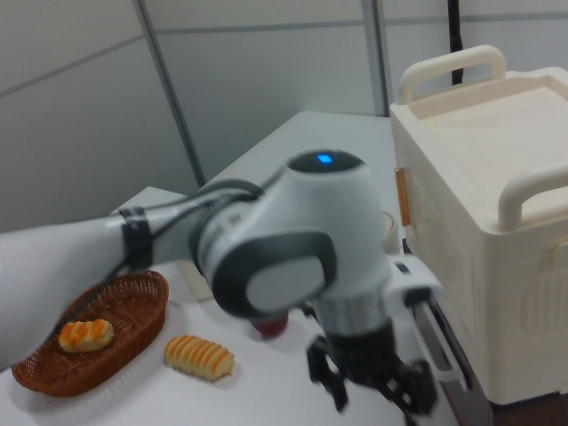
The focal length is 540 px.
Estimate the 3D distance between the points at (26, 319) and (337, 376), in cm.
34.9
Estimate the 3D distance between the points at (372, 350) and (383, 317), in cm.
4.1
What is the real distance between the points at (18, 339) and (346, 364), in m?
0.316
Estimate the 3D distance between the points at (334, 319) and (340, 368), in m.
0.116
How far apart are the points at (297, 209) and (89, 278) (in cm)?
21.1
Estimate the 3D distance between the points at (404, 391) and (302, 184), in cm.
28.3
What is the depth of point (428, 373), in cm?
57.3
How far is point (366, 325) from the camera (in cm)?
52.8
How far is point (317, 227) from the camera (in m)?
0.471
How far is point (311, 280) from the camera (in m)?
0.469
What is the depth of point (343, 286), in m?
0.507
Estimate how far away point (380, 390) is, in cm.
58.9
